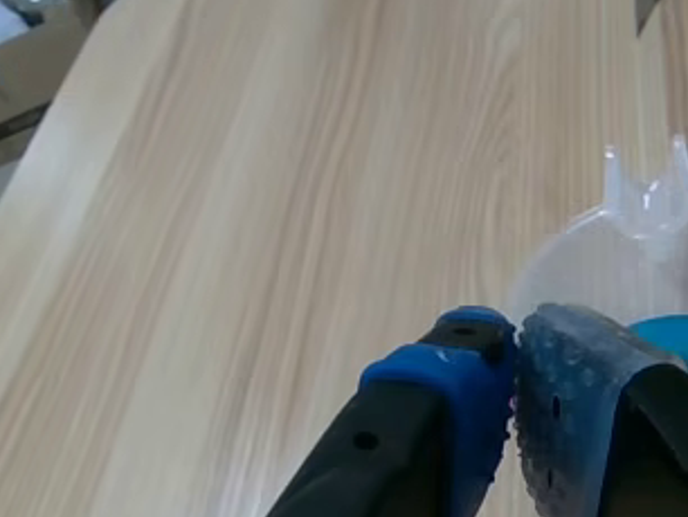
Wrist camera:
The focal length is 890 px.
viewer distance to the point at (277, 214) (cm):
47.0
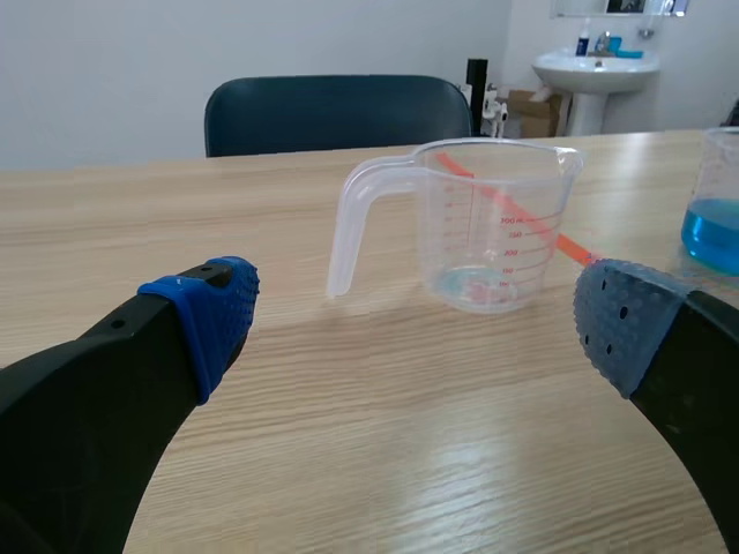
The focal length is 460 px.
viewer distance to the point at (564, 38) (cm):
236.0
